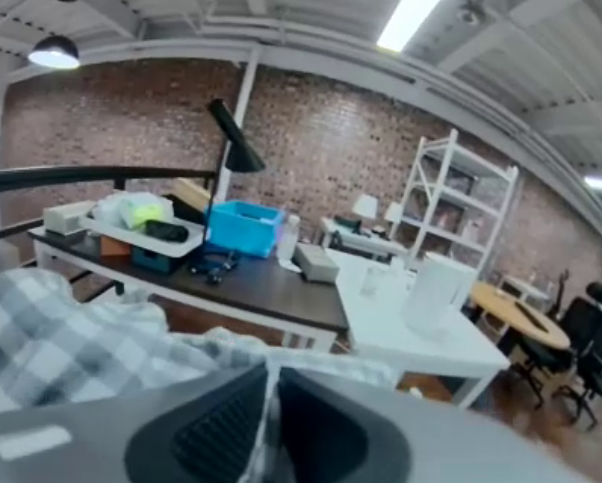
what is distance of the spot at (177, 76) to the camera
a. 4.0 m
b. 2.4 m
b
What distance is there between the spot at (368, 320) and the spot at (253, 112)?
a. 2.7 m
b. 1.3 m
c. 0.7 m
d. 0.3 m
a
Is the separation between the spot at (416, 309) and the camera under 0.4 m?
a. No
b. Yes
a
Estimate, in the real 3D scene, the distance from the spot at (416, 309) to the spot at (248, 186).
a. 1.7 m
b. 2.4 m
b
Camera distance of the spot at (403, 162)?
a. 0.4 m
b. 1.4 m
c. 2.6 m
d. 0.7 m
c
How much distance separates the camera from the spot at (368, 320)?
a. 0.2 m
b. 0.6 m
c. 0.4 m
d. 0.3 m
b
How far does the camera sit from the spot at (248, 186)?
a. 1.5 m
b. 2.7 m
b
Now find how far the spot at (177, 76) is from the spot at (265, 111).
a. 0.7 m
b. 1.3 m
b
